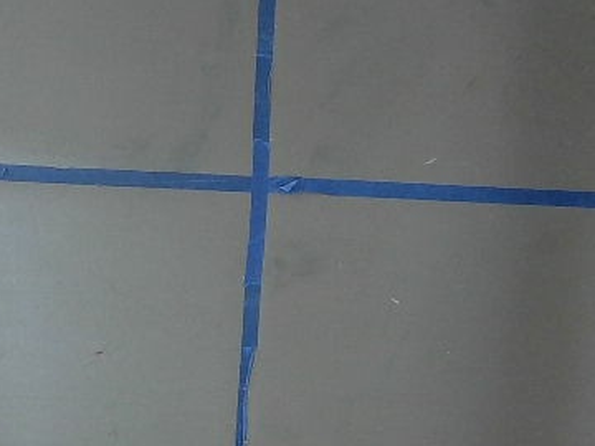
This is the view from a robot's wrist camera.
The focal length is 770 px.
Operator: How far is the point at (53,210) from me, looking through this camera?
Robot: 0.450 metres.
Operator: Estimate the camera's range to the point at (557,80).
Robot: 0.469 metres.
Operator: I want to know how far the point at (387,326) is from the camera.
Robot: 0.477 metres.
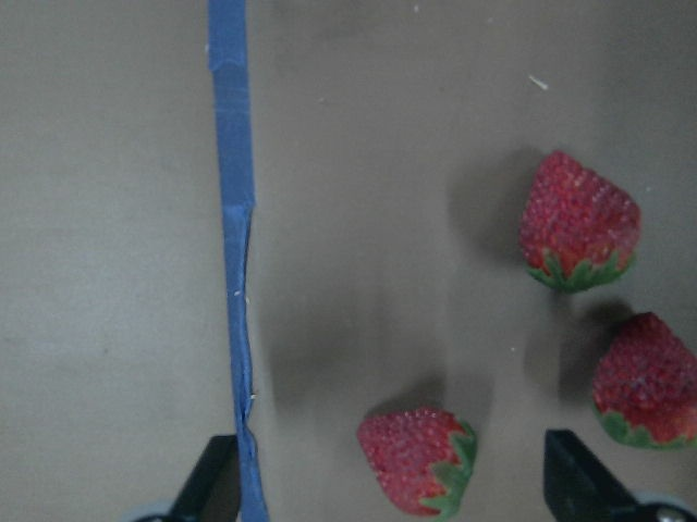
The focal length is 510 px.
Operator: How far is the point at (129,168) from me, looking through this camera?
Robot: 0.145 metres.
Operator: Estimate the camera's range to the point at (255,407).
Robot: 0.163 metres.
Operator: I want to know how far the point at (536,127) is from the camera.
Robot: 0.148 metres.
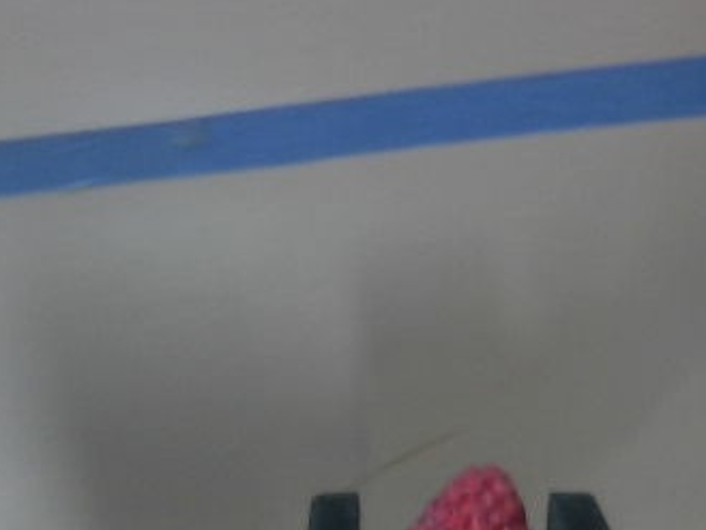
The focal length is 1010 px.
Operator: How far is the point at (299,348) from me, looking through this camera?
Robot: 0.181 metres.
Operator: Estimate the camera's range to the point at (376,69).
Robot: 0.171 metres.
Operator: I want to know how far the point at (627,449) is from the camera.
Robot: 0.179 metres.
